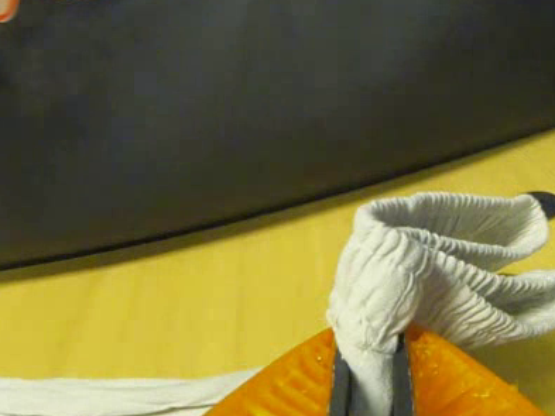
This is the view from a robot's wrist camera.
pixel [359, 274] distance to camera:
14 centimeters
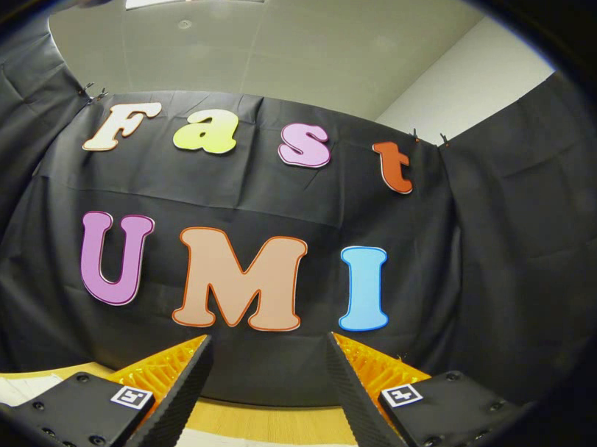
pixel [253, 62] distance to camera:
171 centimeters
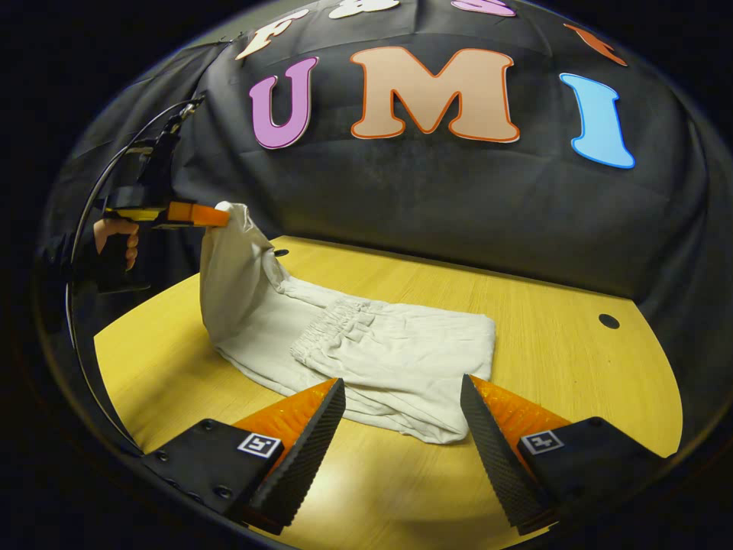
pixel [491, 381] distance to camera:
26 centimeters
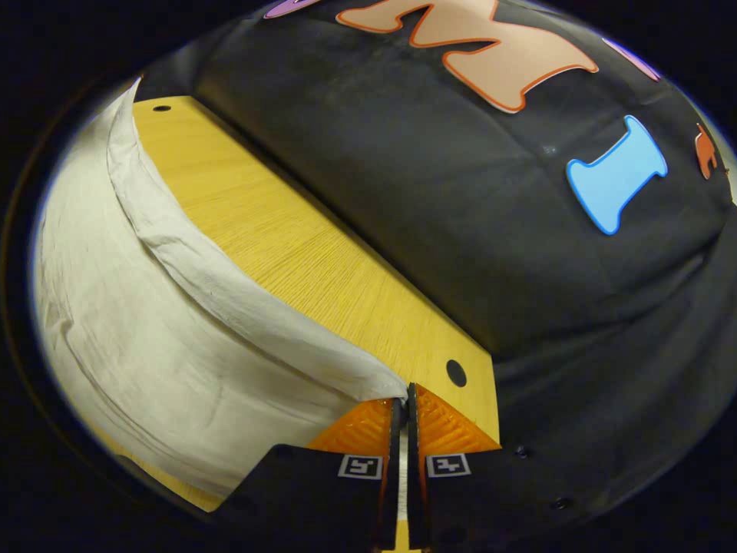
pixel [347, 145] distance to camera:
36 centimeters
